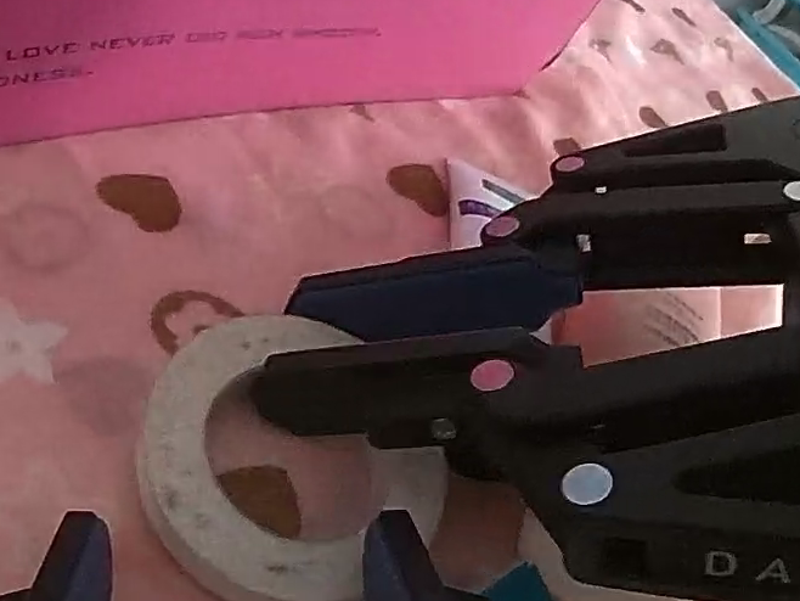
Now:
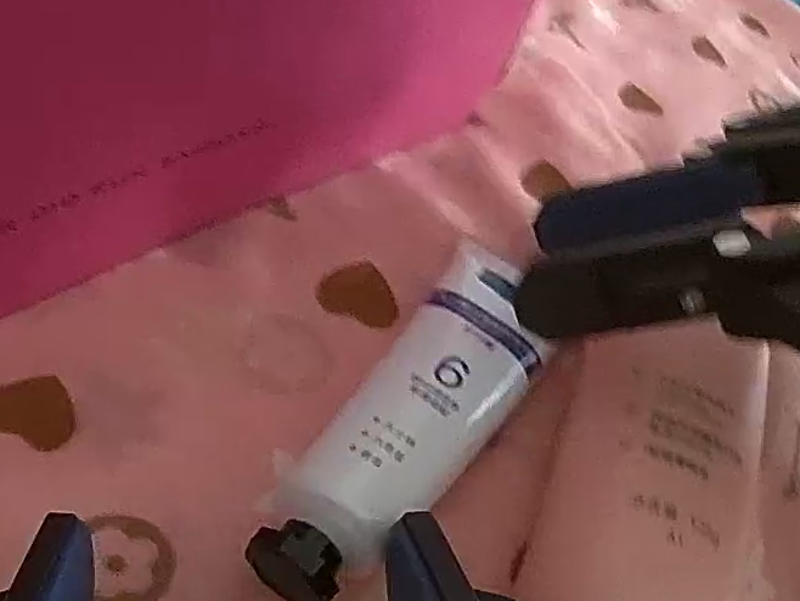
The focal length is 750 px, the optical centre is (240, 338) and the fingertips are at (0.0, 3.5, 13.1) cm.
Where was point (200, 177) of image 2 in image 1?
[315, 56]
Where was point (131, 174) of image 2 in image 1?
[253, 34]
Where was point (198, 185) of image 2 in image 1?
[311, 64]
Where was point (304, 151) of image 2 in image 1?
[385, 68]
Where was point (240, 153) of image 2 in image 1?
[336, 50]
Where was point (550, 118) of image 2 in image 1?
[581, 109]
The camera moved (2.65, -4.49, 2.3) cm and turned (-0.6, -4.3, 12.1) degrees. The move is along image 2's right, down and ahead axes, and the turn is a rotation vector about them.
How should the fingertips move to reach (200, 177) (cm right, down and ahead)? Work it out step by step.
Same point in image 1: (315, 56)
Lens distortion: too large to triangulate
Estimated depth: about 16.5 cm
Right of the camera = (x - centre x) * depth / focal length = (200 - 240) * 16.5 / 750 = -0.9 cm
Down from the camera = (y - centre y) * depth / focal length = (177 - 338) * 16.5 / 750 = -3.5 cm
Offset = (right, down, depth) - fingertips = (-0.9, -3.5, 16.5) - (0.0, 3.5, 13.1) = (-0.9, -7.0, 3.4) cm
Between the fingers? no
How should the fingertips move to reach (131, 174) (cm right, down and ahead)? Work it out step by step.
Same point in image 1: (253, 34)
Lens distortion: too large to triangulate
Estimated depth: about 15.1 cm
Right of the camera = (x - centre x) * depth / focal length = (131 - 240) * 15.1 / 750 = -2.2 cm
Down from the camera = (y - centre y) * depth / focal length = (174 - 338) * 15.1 / 750 = -3.3 cm
Offset = (right, down, depth) - fingertips = (-2.2, -3.3, 15.1) - (0.0, 3.5, 13.1) = (-2.2, -6.8, 2.0) cm
Between the fingers? no
